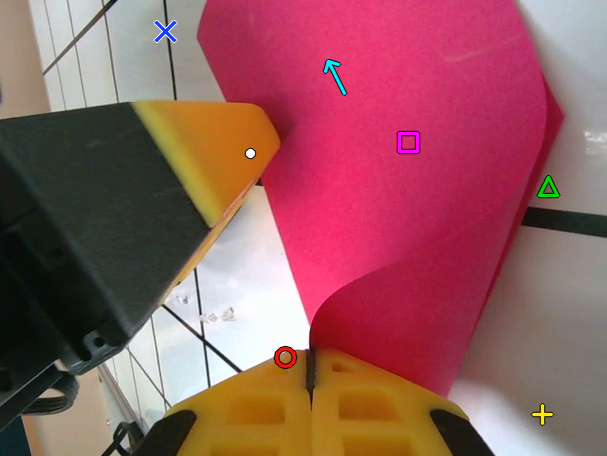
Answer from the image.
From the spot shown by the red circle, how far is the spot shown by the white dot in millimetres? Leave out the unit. 57
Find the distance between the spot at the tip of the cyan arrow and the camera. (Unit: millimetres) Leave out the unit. 104
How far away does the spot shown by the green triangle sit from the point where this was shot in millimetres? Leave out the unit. 70
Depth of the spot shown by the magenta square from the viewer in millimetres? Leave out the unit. 90
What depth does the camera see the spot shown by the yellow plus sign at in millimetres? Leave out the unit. 80
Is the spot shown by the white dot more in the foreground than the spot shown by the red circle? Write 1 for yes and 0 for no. 0
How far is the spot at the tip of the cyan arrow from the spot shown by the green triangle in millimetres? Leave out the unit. 65
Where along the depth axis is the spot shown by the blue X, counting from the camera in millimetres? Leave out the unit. 181
